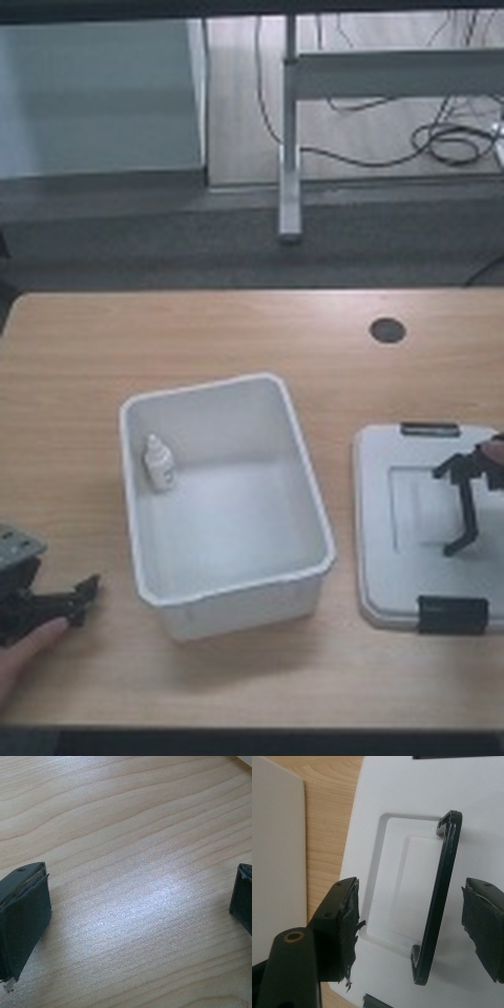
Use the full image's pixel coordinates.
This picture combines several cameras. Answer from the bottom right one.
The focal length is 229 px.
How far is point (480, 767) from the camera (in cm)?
15.5
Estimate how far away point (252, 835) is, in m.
0.208
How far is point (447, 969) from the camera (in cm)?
16.4
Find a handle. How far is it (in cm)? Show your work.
Pixel: (439, 898)
Edges: (416, 984), (452, 810)
Span in pixels = √((452 − 416)² + (984 − 810)²) = 178 px
Actual span ≈ 10.4 cm
Depth = focal length × actual span ÷ span in pixels = 229 × 10.4 ÷ 178 = 13.4 cm
